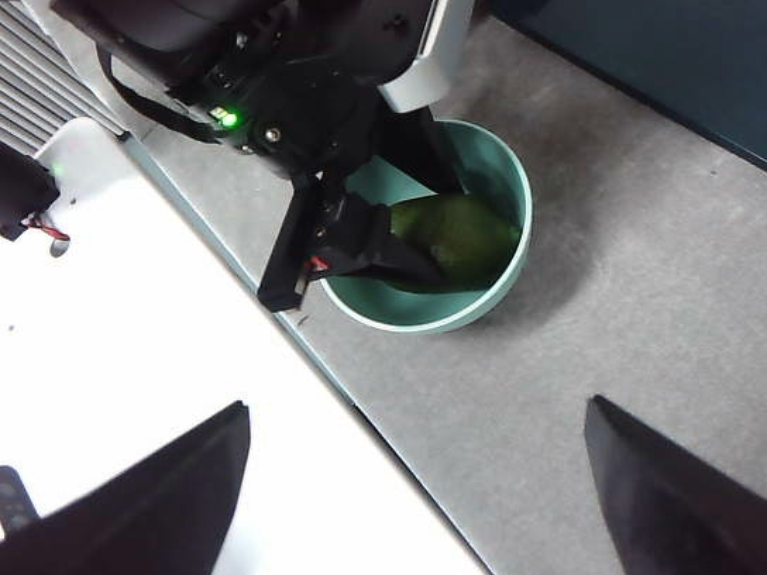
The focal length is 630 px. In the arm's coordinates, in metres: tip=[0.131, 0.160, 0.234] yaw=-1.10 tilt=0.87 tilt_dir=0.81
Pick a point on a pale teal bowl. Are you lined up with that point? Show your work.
Pale teal bowl: at (488, 168)
Spot straight below the gripper: (581, 502)
Error right in the picture ≈ -0.026 m
Error up in the picture ≈ 0.168 m
Picture right, in the arm's axes = (cos(yaw), sin(yaw)) = (cos(-1.10), sin(-1.10)) = (0.454, -0.891)
Picture up, in the arm's axes = (-sin(yaw), cos(yaw)) = (0.891, 0.454)
Move = error right * picture right + error up * picture up = -0.026 * (0.454, -0.891) + 0.168 * (0.891, 0.454) = (0.138, 0.099) m
Target = tip + move = (0.131, 0.160) + (0.138, 0.099) = (0.269, 0.259) m
Distance to move = sqrt(0.138^2 + 0.099^2) = 0.170 m
Lined up (within 0.02 m)? 0.170 >= 0.02, so no
